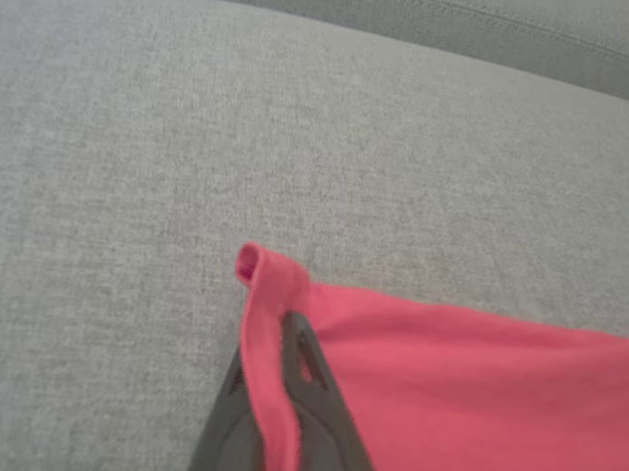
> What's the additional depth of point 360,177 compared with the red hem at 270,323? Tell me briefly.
Estimated 5.7 cm.
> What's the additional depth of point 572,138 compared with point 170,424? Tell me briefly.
Estimated 12.0 cm.
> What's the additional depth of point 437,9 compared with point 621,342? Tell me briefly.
Estimated 23.8 cm.
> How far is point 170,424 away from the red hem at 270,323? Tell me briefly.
Straight line: 3.1 cm.
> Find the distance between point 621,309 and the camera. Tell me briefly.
14.4 cm from the camera.
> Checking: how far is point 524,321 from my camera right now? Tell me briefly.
Depth: 12.9 cm.
